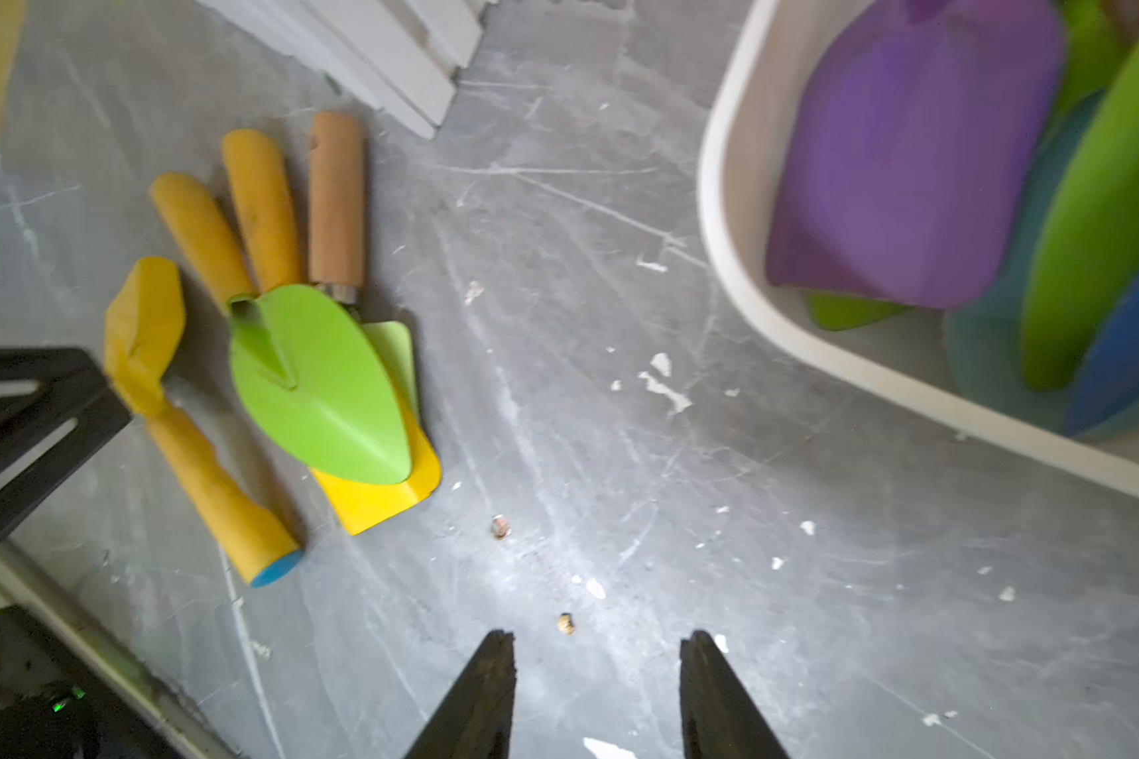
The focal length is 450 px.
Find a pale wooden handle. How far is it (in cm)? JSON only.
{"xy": [339, 205], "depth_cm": 21.3}
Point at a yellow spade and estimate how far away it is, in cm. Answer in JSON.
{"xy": [144, 313], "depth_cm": 24.8}
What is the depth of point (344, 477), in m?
0.213
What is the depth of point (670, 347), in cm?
18.7
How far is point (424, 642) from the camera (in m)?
0.221
